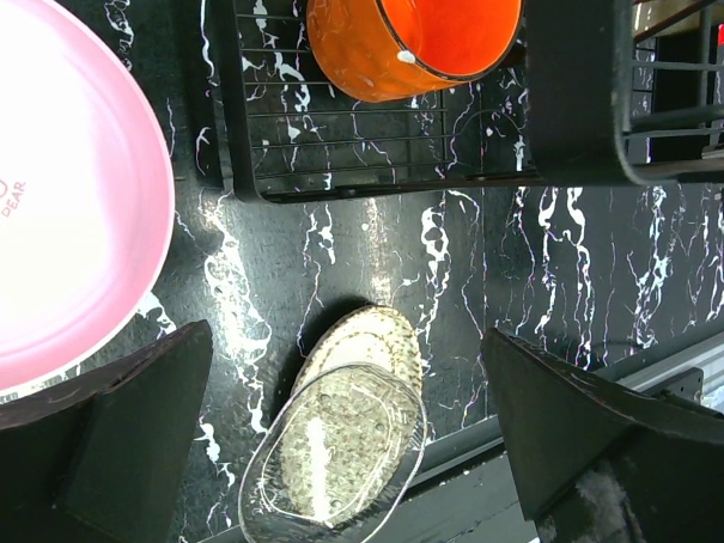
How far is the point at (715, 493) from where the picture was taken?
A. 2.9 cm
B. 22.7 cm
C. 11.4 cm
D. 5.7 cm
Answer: D.
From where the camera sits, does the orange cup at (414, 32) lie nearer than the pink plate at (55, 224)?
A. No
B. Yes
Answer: A.
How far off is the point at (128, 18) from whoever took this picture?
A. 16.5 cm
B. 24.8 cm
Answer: B.
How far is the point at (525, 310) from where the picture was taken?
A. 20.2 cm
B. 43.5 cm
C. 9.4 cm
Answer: B.
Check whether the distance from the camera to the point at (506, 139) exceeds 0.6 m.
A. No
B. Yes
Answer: A.
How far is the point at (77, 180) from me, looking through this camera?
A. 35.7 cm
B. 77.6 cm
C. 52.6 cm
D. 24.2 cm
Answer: D.
